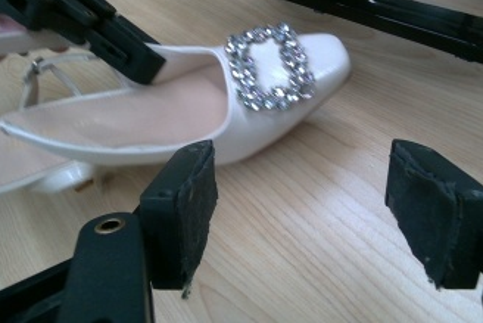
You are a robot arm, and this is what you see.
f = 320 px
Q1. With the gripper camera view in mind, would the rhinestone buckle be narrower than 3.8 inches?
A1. Yes.

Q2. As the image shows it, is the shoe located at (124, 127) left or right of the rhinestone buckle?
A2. left

